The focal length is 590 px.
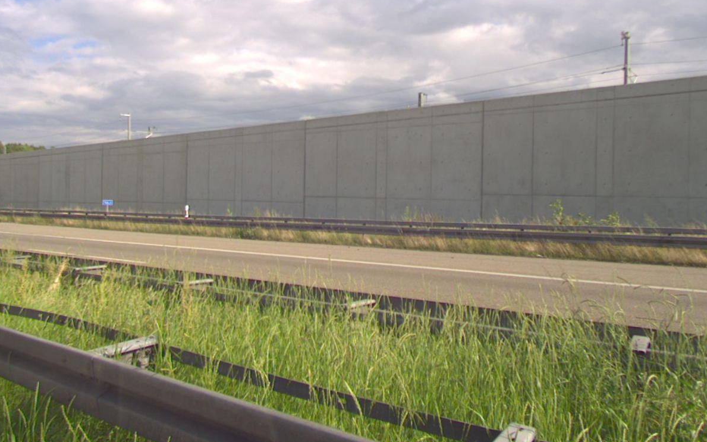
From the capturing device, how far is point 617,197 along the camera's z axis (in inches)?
898

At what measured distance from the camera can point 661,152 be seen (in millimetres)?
21914

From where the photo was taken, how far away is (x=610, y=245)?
17246 millimetres

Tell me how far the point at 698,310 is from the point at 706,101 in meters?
14.8

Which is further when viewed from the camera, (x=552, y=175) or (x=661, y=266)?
(x=552, y=175)

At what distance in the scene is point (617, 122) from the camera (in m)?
22.7

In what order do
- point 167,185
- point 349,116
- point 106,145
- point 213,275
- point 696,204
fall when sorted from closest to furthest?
point 213,275, point 696,204, point 349,116, point 167,185, point 106,145

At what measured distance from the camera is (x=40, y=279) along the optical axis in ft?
21.7

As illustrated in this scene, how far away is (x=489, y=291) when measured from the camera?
10594 mm

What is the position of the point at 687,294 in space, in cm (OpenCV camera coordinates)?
(571, 121, 1076)

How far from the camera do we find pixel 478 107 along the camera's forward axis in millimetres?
25784

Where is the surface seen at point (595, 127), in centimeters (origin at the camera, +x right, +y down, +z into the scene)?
(914, -347, 2313)

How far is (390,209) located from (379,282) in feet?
56.0

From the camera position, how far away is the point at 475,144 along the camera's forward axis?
1020 inches

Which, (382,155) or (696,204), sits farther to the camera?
(382,155)

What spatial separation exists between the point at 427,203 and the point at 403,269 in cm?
1365

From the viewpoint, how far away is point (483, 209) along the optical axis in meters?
25.8

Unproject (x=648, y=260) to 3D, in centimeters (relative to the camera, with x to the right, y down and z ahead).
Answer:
(779, 98, 1649)

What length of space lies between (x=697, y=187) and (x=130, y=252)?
751 inches

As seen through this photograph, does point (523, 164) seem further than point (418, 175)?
No

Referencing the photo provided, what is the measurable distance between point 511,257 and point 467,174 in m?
8.57

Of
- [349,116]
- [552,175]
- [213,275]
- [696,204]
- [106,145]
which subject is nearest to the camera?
[213,275]

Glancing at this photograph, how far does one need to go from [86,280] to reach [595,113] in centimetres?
2103
